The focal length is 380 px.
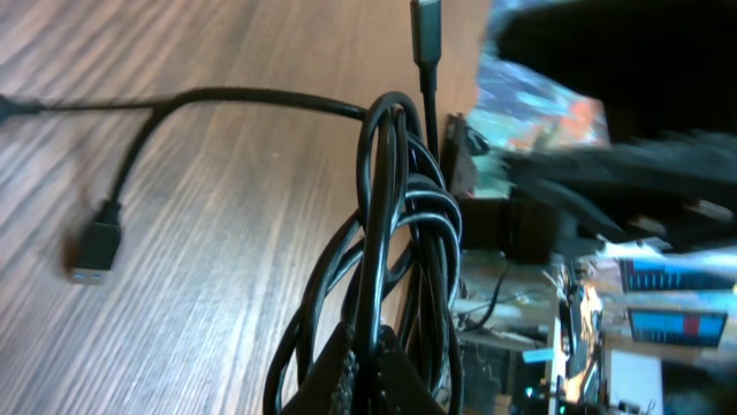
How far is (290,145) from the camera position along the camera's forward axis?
0.278 meters

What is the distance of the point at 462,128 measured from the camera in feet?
1.633

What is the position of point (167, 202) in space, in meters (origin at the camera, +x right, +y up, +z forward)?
(-0.111, 0.003, 0.205)

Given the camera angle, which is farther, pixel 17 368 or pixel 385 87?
pixel 385 87

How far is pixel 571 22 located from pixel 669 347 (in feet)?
8.649

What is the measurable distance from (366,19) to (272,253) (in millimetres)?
241

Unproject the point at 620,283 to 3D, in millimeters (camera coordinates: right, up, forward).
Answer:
(1178, -352, 1747)

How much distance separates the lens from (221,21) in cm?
23.2

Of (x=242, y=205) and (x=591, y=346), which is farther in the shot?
(x=591, y=346)

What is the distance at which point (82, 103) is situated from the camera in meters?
0.173

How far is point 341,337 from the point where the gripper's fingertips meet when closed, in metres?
0.016

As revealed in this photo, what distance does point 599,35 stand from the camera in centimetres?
13.6

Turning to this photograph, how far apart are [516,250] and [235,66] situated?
0.970 feet

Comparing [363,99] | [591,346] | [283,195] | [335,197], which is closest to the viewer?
[283,195]

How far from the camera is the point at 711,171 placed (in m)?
0.106

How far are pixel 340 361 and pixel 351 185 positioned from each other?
0.892ft

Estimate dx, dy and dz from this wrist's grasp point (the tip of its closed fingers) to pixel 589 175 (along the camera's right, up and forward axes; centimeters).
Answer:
(7.2, 4.4, 2.5)

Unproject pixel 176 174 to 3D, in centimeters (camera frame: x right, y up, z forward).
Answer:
(-10.8, 1.9, 20.9)

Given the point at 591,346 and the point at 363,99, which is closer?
the point at 363,99

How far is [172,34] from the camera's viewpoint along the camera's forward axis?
0.207 m

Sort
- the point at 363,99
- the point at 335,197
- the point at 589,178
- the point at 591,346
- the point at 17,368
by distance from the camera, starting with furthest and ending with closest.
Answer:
1. the point at 591,346
2. the point at 363,99
3. the point at 335,197
4. the point at 17,368
5. the point at 589,178

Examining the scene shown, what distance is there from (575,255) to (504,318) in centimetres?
11.6

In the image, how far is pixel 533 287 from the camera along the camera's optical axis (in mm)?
400

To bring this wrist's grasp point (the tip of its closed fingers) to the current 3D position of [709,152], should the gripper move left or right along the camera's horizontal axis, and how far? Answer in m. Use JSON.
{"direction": "right", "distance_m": 0.099}

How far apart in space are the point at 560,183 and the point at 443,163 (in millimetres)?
357

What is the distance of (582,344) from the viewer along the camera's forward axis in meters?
1.506

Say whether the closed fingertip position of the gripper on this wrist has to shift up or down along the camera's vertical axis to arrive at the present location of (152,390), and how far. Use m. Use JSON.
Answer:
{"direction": "down", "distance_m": 0.063}
